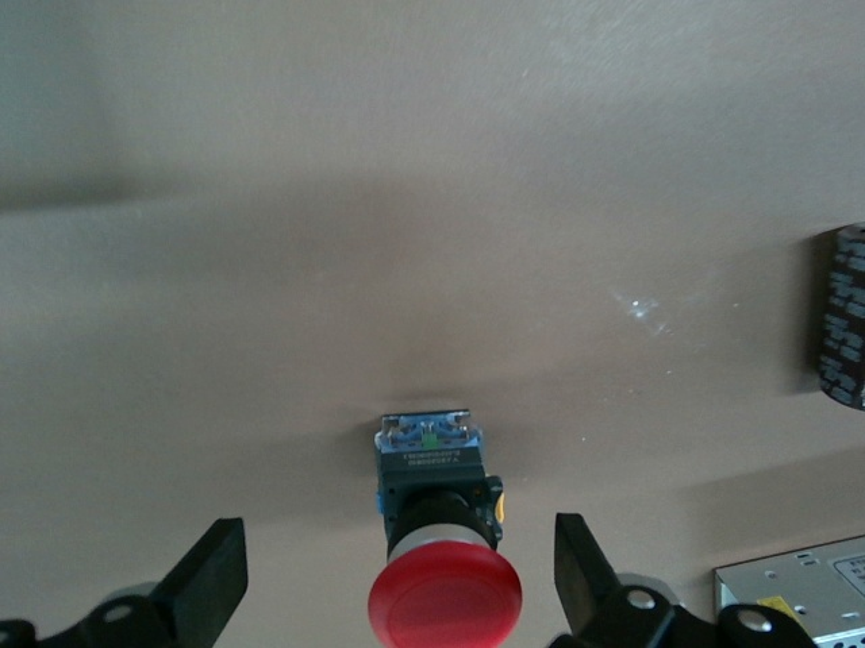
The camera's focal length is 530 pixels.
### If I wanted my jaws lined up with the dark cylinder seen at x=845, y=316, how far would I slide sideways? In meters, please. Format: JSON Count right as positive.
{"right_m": 0.15}

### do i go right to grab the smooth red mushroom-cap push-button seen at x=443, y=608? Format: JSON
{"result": true}

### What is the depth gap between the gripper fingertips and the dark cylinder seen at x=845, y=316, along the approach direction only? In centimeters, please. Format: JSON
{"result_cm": 2}

